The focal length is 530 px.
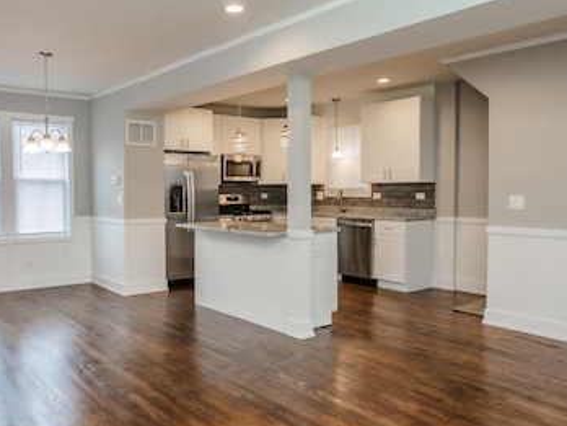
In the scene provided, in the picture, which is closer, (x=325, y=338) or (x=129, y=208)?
(x=325, y=338)

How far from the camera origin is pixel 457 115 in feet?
22.7

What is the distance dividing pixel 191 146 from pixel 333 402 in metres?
4.83

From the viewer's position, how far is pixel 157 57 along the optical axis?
5030mm

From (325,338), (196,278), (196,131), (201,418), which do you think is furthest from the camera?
(196,131)

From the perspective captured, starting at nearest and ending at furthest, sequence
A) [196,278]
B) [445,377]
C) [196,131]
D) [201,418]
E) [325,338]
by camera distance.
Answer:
[201,418]
[445,377]
[325,338]
[196,278]
[196,131]

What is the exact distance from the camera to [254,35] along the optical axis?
4.32m

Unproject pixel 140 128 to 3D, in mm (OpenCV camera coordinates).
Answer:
(-1801, -1062, 6468)

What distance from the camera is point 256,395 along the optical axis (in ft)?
11.0

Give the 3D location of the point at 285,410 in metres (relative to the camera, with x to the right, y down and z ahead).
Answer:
(0.00, 1.17, 3.15)

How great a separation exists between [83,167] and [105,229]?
0.96 metres

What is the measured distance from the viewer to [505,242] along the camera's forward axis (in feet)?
16.9

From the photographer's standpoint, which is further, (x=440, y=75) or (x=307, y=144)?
(x=440, y=75)

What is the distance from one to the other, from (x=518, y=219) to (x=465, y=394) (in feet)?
7.09

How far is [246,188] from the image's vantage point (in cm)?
869

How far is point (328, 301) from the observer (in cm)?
509

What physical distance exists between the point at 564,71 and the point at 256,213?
4.67 meters

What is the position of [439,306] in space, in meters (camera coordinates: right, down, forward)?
(1.70, 1.03, 6.07)

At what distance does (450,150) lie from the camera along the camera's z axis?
22.7 feet

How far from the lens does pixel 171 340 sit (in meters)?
4.51

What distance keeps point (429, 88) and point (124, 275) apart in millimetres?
4519

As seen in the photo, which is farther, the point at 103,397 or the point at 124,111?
the point at 124,111

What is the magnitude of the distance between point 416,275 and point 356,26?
4113 millimetres
